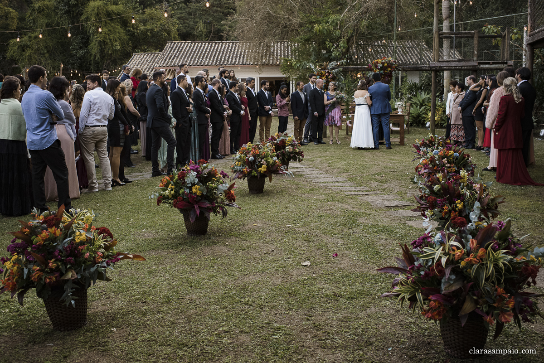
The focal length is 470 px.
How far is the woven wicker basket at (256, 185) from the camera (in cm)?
760.9
